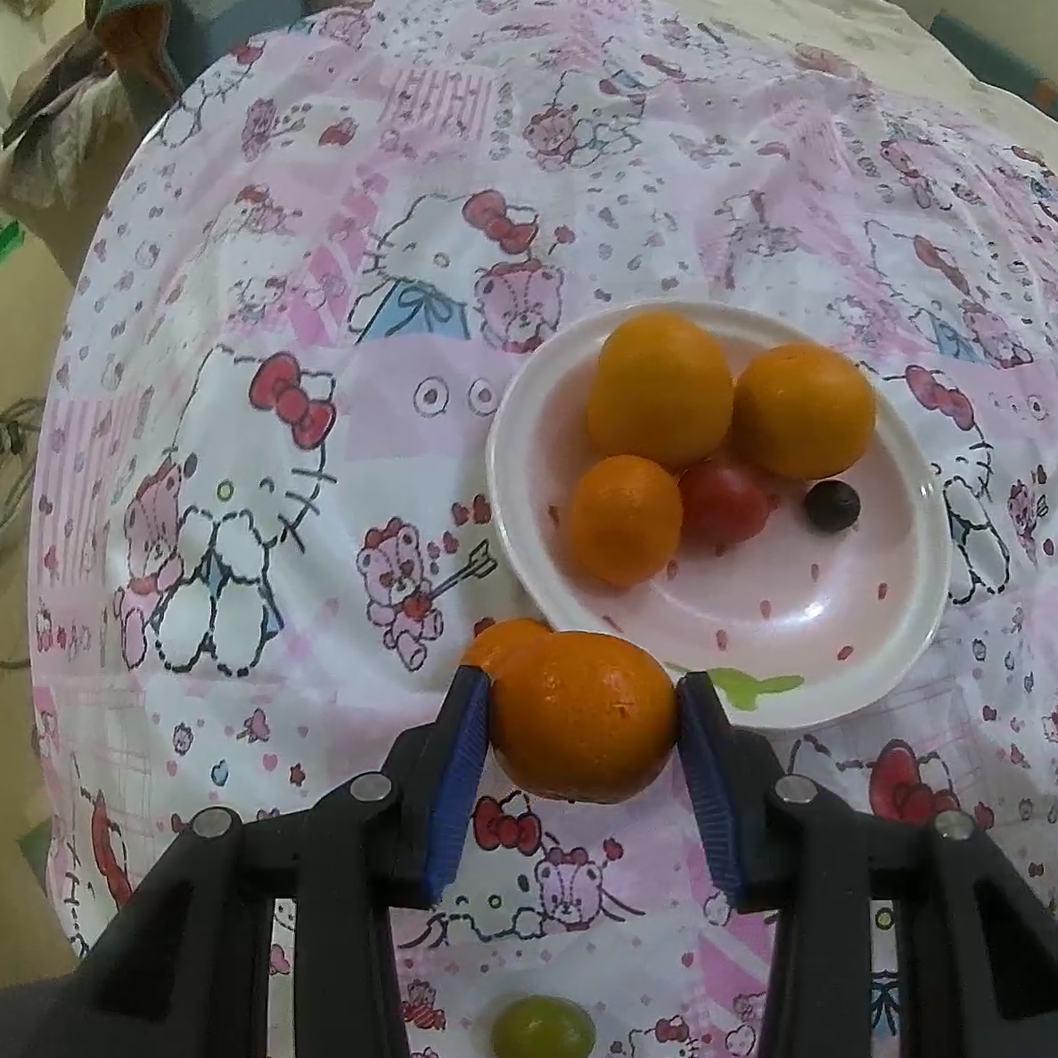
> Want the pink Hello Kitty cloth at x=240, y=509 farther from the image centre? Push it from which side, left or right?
right
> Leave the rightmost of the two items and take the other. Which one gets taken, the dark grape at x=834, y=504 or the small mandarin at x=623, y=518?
the small mandarin
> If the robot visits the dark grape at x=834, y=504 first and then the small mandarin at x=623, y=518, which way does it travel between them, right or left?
left
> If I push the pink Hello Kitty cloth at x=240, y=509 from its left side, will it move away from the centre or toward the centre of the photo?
toward the centre
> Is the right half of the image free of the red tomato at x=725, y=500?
no
